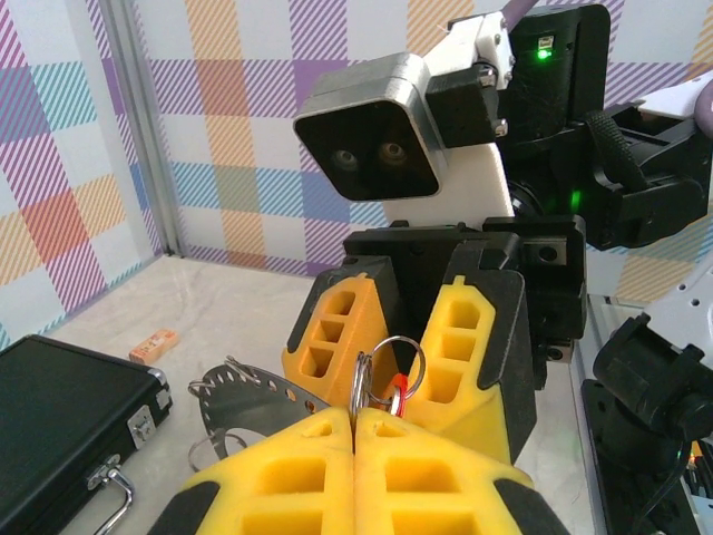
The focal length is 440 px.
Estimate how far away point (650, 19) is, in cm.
52.2
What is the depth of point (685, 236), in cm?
62.0
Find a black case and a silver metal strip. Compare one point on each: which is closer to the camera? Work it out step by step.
Black case: at (70, 398), depth ≈ 43.2 cm
Silver metal strip: at (123, 32), depth ≈ 70.3 cm
Comparison: 43.2 < 70.3
Answer: black case
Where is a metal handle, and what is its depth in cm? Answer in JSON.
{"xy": [115, 476], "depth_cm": 40.4}
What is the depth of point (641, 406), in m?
0.36
